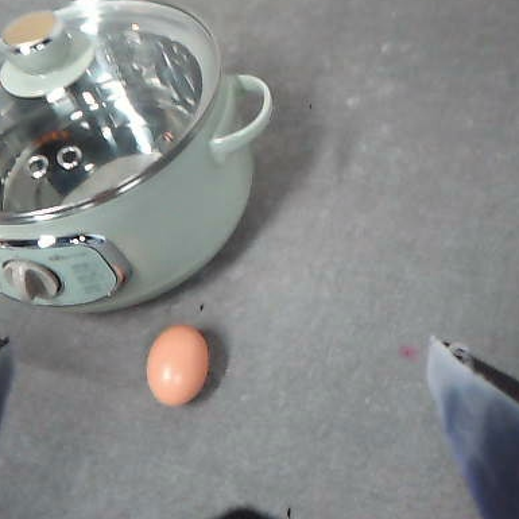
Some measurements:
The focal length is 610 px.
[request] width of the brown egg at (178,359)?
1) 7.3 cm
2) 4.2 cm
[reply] 2) 4.2 cm
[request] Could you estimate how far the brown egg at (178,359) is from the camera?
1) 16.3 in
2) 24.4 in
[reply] 1) 16.3 in
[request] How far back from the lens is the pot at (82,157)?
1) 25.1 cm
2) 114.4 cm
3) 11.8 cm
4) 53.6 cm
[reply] 4) 53.6 cm
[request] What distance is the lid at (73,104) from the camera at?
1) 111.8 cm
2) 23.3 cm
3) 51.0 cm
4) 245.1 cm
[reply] 3) 51.0 cm
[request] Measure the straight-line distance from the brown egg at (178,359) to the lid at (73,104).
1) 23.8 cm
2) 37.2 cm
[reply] 1) 23.8 cm
